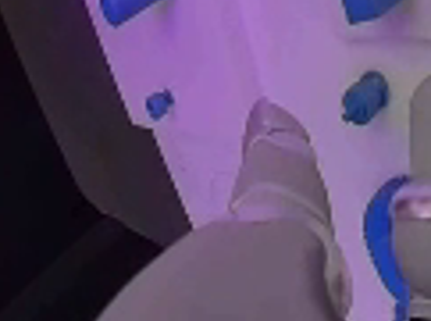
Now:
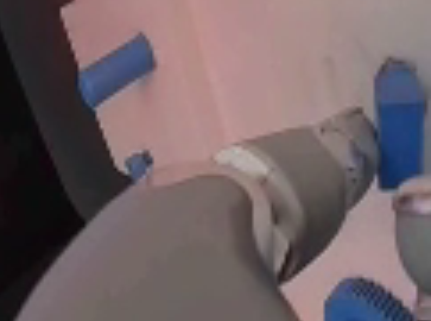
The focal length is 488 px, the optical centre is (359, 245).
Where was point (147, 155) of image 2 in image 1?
[168, 93]
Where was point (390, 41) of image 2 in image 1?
out of view
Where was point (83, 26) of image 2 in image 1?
out of view
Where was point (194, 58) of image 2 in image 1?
out of view
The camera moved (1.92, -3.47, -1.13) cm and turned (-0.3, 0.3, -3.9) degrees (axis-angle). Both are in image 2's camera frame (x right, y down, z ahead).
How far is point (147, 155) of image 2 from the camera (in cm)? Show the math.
In image 1: (168, 93)
Lens distortion: too large to triangulate
Estimated depth: about 27.3 cm
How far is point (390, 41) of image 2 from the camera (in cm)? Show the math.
In image 1: out of view, so can't triangulate
Estimated depth: about 13.9 cm
